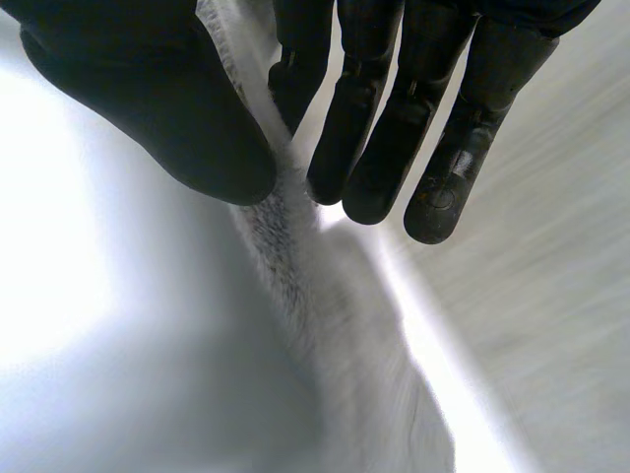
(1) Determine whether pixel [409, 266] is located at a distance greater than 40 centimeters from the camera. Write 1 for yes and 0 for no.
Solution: 1
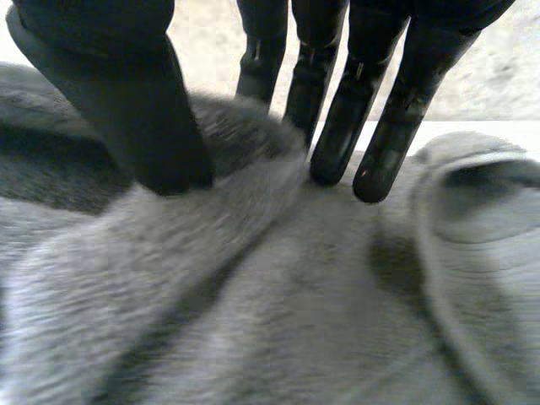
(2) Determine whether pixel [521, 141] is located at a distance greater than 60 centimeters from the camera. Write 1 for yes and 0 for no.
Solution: 0
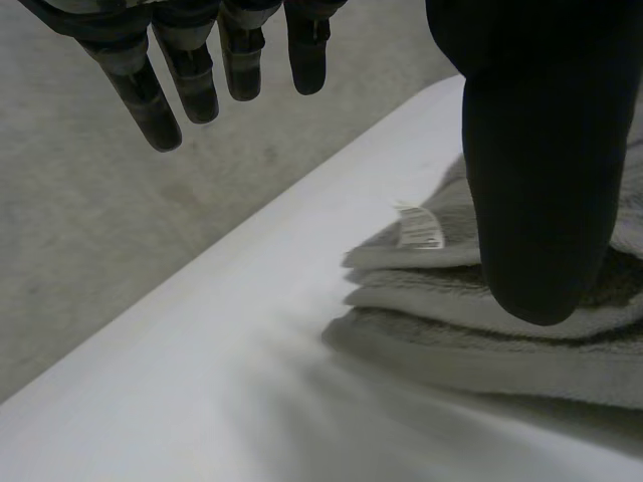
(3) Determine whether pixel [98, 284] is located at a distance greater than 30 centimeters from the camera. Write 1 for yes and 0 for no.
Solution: 1
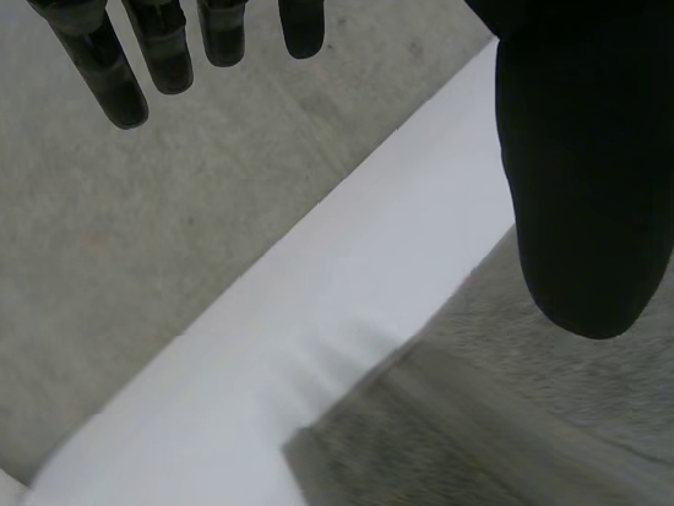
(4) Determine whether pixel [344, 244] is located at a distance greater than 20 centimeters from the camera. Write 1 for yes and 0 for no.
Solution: 1
